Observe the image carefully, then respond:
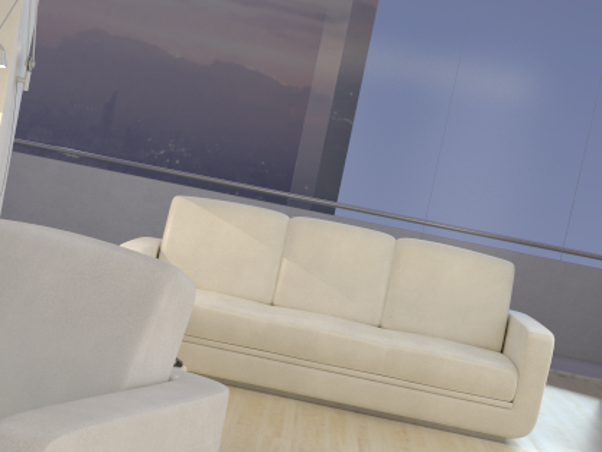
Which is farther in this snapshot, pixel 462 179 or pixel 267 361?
pixel 462 179

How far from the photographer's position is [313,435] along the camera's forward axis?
548 cm

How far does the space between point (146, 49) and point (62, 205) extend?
4.49 meters

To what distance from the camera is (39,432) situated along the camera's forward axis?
7.36ft

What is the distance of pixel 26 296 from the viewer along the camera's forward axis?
291cm

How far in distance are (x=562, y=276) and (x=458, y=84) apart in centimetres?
156

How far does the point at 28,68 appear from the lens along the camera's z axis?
691 centimetres

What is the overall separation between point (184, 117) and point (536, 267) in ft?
21.8

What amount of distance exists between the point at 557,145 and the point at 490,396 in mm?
3512

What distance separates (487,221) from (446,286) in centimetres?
264

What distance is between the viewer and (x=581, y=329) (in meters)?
9.34

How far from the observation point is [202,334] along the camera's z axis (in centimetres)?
619

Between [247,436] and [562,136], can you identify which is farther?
[562,136]

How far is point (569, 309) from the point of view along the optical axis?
30.6 feet

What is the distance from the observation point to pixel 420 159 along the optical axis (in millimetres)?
9308

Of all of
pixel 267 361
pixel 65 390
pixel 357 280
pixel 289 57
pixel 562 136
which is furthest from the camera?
pixel 289 57

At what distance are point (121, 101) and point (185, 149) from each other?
1.05m

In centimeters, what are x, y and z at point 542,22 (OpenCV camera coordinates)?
(169, -143, 925)

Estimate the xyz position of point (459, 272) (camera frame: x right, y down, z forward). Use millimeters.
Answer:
(831, 245, 6797)

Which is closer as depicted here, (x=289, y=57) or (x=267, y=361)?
(x=267, y=361)

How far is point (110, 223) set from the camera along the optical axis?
10.5 metres

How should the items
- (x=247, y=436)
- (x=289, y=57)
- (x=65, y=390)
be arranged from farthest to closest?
(x=289, y=57) → (x=247, y=436) → (x=65, y=390)

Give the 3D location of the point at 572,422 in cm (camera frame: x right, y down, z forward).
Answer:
(153, 111, 731)
